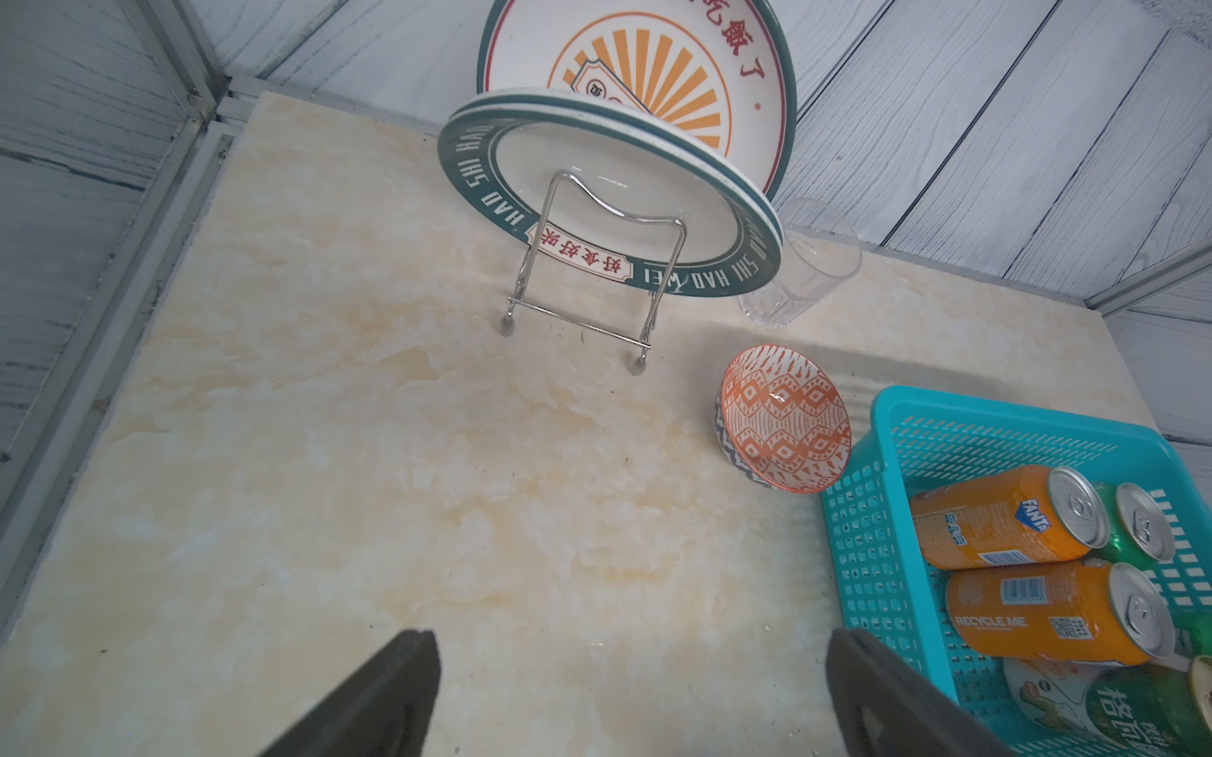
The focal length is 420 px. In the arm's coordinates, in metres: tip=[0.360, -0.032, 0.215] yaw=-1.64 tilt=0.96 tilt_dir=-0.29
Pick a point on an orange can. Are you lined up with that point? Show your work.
Orange can: at (1024, 516)
Where the gripper would land if lowered vertically: (522, 625)
Error right in the picture ≈ 0.328 m
Error up in the picture ≈ 0.065 m
Picture right, in the arm's axes = (cos(yaw), sin(yaw)) = (cos(-1.64), sin(-1.64)) = (-0.069, -0.998)
Picture up, in the arm's axes = (-sin(yaw), cos(yaw)) = (0.998, -0.069)
Move = error right × picture right + error up × picture up = 0.328 × (-0.069, -0.998) + 0.065 × (0.998, -0.069) = (0.042, -0.332) m
Target = tip + move = (0.360, -0.032) + (0.042, -0.332) = (0.402, -0.364) m
Distance to move = √(0.042² + (-0.332)²) = 0.335 m
Lined up (within 0.02 m)? 0.335 ≥ 0.02, so no
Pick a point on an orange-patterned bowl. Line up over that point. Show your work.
Orange-patterned bowl: at (780, 411)
Where the gripper would land if lowered vertically: (522, 625)
Error right in the picture ≈ 0.206 m
Error up in the picture ≈ 0.158 m
Picture right, in the arm's axes = (cos(yaw), sin(yaw)) = (cos(-1.64), sin(-1.64)) = (-0.069, -0.998)
Picture up, in the arm's axes = (-sin(yaw), cos(yaw)) = (0.998, -0.069)
Move = error right × picture right + error up × picture up = 0.206 × (-0.069, -0.998) + 0.158 × (0.998, -0.069) = (0.143, -0.216) m
Target = tip + move = (0.360, -0.032) + (0.143, -0.216) = (0.503, -0.248) m
Distance to move = √(0.143² + (-0.216)²) = 0.259 m
Lined up before the move (within 0.02 m)? 0.259 ≥ 0.02, so no
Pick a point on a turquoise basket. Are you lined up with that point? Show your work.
Turquoise basket: at (940, 437)
Where the gripper would land if lowered vertically: (522, 625)
Error right in the picture ≈ 0.314 m
Error up in the picture ≈ 0.128 m
Picture right, in the arm's axes = (cos(yaw), sin(yaw)) = (cos(-1.64), sin(-1.64)) = (-0.069, -0.998)
Picture up, in the arm's axes = (-sin(yaw), cos(yaw)) = (0.998, -0.069)
Move = error right × picture right + error up × picture up = 0.314 × (-0.069, -0.998) + 0.128 × (0.998, -0.069) = (0.106, -0.322) m
Target = tip + move = (0.360, -0.032) + (0.106, -0.322) = (0.466, -0.354) m
Distance to move = √(0.106² + (-0.322)²) = 0.339 m
Lined up (within 0.02 m)? 0.339 ≥ 0.02, so no
